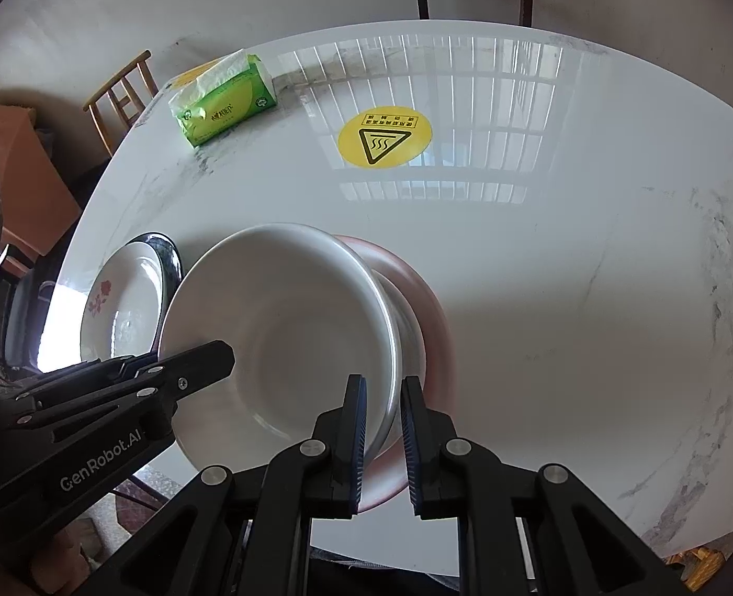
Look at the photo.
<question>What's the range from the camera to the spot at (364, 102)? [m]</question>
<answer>0.327 m.</answer>
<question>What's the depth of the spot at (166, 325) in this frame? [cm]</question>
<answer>13.0 cm.</answer>
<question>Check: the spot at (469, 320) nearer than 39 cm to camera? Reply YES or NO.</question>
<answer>YES.</answer>
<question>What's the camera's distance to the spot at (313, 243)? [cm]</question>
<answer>12.8 cm.</answer>
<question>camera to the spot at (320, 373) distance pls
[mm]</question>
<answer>160 mm.</answer>
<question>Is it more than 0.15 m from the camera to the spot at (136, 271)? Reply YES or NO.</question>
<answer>YES.</answer>
